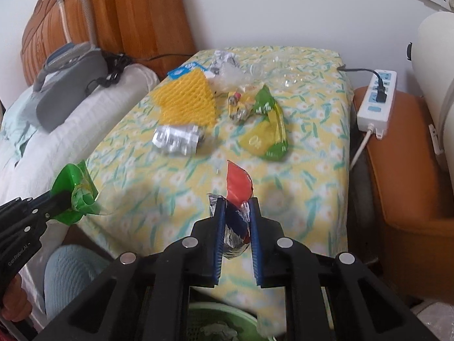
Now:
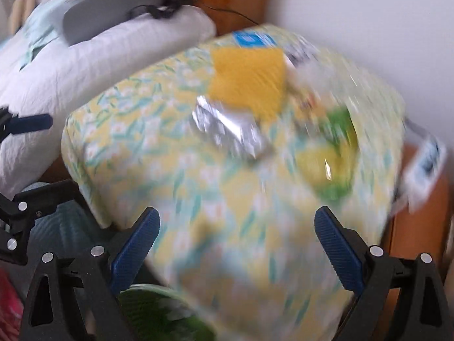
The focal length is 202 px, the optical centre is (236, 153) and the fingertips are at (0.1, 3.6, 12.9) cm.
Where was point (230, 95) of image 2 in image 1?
[176, 120]
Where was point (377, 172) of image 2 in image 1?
[318, 120]
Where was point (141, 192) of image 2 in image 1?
[133, 210]
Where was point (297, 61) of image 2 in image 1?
[219, 71]
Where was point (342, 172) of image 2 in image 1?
[277, 134]
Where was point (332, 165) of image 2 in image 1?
[268, 132]
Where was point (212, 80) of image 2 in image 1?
[162, 115]
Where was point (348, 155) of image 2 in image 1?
[276, 119]
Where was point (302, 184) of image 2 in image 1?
[248, 157]
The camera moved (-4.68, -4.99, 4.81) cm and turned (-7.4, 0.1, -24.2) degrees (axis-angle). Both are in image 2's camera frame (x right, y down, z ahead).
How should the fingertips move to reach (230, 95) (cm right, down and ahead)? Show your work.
Same point in image 1: (176, 120)
Lens distortion: small
With the camera's turn undone = (176, 120) rotated by (7.4, -0.1, 24.2) degrees = (198, 70)
Shift in x = 198 - 230 = -32 px
Pixels from centre = 198 - 236 = -38 px
Depth = (focal length * move right - pixels from centre * move ahead) / shift = (202 * (-4.68) - (-38) * 4.81) / (-32) = (-945.36 - (-182.78)) / (-32) = -762.58 / (-32) = 23.8 cm
Right of the camera ≈ -0.8 cm
Down from the camera ≈ -7.1 cm
Offset = (right, down, depth) - fingertips = (-0.8, -7.1, 23.8) - (0.1, 3.6, 12.9) = (-0.9, -10.7, 10.9) cm
Is that point where the fingertips would close? no
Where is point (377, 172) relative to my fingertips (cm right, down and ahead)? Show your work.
Same point in image 1: (318, 120)
Lens distortion: too large to triangulate
Estimated depth ≈ 20.4 cm
Right of the camera ≈ 17.4 cm
Down from the camera ≈ 2.4 cm
Offset = (right, down, depth) - fingertips = (17.4, 2.4, 20.4) - (0.1, 3.6, 12.9) = (17.3, -1.2, 7.5) cm
Is that point where the fingertips would close? no
